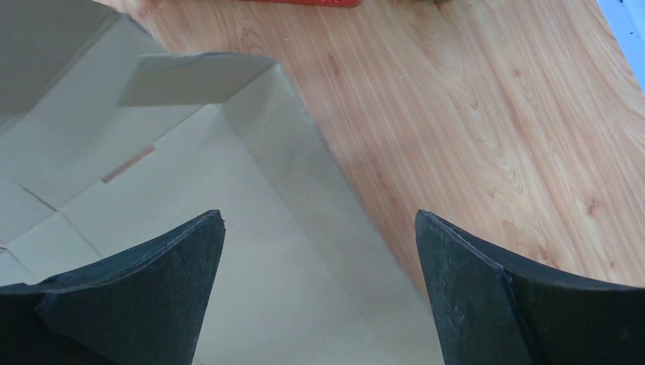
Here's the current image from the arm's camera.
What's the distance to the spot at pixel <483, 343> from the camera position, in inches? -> 3.4 in
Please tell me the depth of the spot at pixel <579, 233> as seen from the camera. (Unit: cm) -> 31.3 cm
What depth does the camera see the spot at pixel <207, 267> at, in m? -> 0.130 m
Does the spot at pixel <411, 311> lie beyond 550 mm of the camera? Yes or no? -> No
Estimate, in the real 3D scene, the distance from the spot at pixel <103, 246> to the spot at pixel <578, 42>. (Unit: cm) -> 47.6 cm
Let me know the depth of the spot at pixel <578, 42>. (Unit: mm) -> 318 mm
